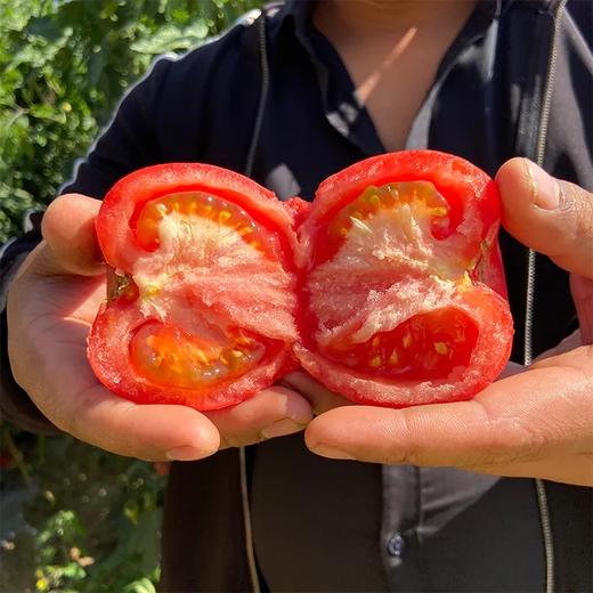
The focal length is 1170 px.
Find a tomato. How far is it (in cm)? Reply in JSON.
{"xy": [305, 284], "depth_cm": 38.8}
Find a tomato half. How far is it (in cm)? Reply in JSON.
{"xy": [404, 281], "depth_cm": 37.5}
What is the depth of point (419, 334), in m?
0.37
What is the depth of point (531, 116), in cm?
41.6
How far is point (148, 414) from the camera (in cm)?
34.9
